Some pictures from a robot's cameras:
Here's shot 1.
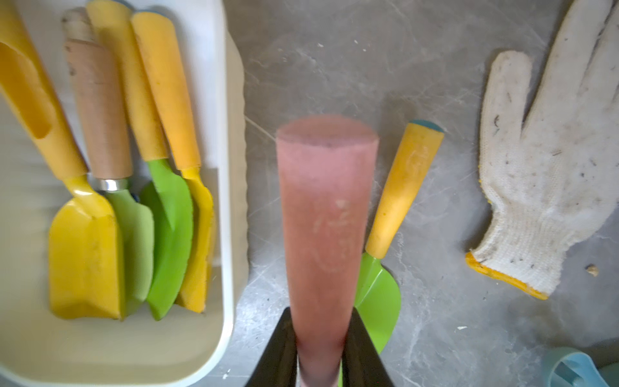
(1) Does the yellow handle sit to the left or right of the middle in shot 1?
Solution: right
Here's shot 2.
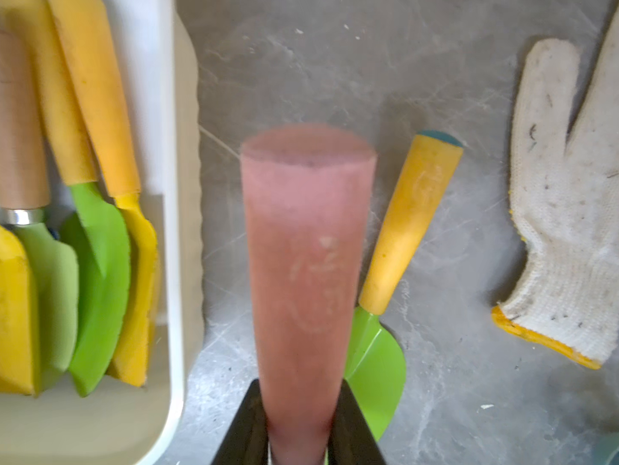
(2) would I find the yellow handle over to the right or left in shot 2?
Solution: right
